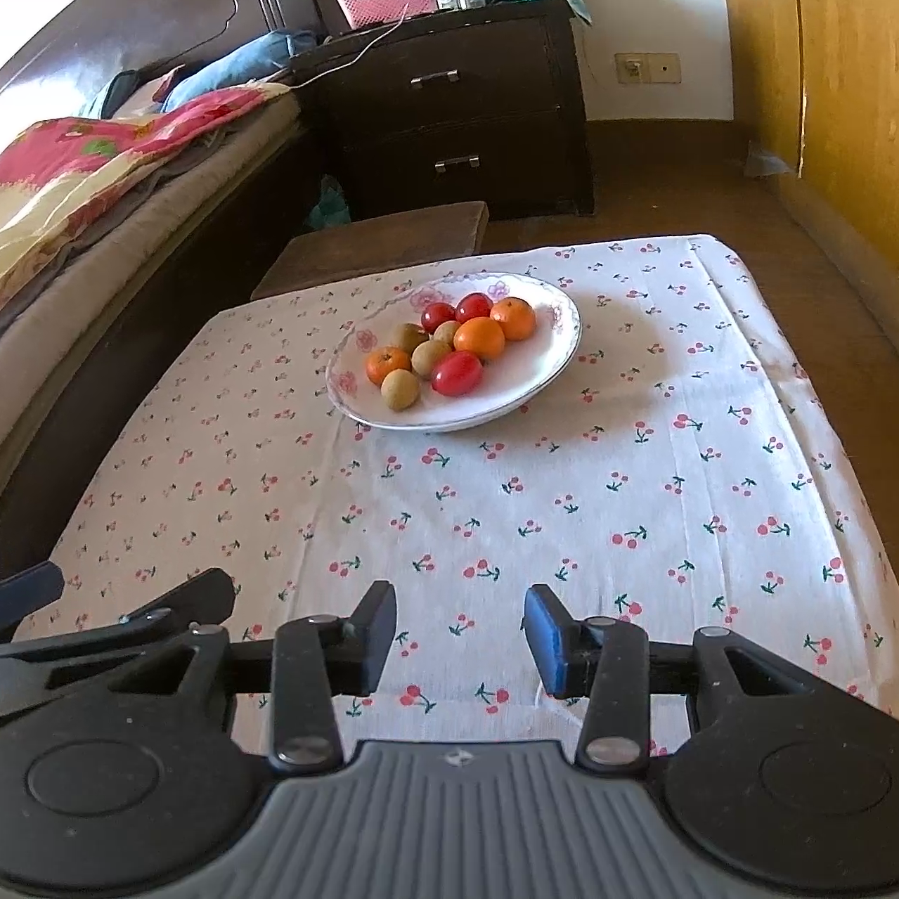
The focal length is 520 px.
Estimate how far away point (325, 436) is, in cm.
37.6
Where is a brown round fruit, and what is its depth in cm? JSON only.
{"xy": [401, 386], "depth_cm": 35.2}
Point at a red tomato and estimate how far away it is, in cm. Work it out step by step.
Position in the image: (459, 373)
Edges: (438, 393), (475, 356)
Apparent size = √((475 - 438)² + (393 - 356)²) = 52 px
True size ≈ 3.5 cm
Distance = focal length · true size / apparent size = 520 · 3.5 / 52 = 35.0 cm
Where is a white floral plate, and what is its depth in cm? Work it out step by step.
Position in the image: (529, 364)
Edges: (327, 385), (581, 321)
Apparent size = √((581 - 327)² + (385 - 321)²) = 262 px
True size ≈ 18.3 cm
Distance = focal length · true size / apparent size = 520 · 18.3 / 262 = 36.3 cm
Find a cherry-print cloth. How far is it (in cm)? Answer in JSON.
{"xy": [677, 484], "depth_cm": 28.0}
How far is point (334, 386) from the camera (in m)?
0.361
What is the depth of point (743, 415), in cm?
29.5
